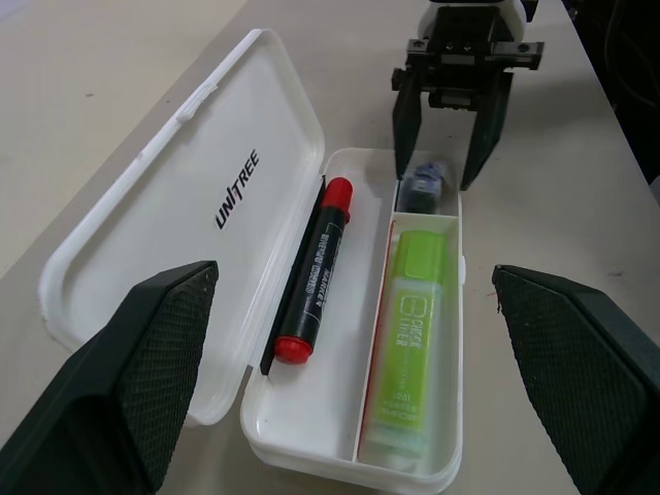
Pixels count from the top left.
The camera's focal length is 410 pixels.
Is it the case that the spot at pixel (469, 107) lies farther from the camera than the spot at pixel (262, 50)? yes
Where in the image do you see the flat translucent light green highlighter, and how far from the camera (in millimeters)? (411, 339), 169 mm
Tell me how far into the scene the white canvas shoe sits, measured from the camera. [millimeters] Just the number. white canvas shoe not found
Locate the slim black-barrelled red marker and estimate the distance from the camera (millimeters). (312, 270), 198 mm
I'd like the distance from the camera to the spot at pixel (364, 403). [millimeters] Just the number. 159
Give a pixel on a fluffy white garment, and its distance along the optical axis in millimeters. not in frame
